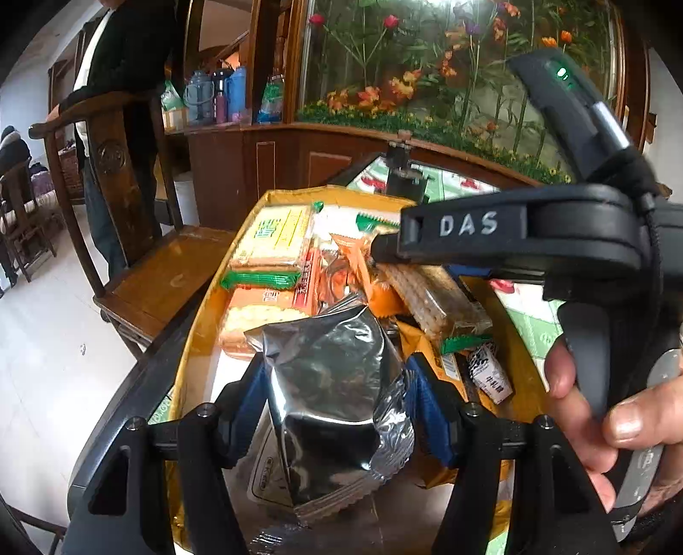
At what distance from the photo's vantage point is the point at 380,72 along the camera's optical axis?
3.307 feet

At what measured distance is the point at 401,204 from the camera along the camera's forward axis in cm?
28.0

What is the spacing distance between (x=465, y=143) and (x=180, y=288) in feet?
4.537

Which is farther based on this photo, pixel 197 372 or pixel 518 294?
pixel 518 294

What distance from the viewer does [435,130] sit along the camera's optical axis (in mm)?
1144

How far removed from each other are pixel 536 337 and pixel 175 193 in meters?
0.966

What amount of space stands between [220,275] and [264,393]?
85mm

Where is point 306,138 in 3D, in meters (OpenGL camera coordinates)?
(-0.186, 0.743, -1.261)

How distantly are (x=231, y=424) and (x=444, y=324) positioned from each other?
105mm

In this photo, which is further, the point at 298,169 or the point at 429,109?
the point at 298,169

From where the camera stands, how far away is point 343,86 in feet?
3.640

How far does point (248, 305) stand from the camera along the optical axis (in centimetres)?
15.7

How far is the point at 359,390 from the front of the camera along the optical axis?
3.59 inches

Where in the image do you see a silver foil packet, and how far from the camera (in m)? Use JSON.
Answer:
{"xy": [333, 385], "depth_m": 0.092}

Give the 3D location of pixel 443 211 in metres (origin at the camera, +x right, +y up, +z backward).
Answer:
(0.033, 0.022, -0.079)

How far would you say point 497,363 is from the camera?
5.18 inches

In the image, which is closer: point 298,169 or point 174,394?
point 174,394

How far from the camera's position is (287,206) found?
0.221 metres
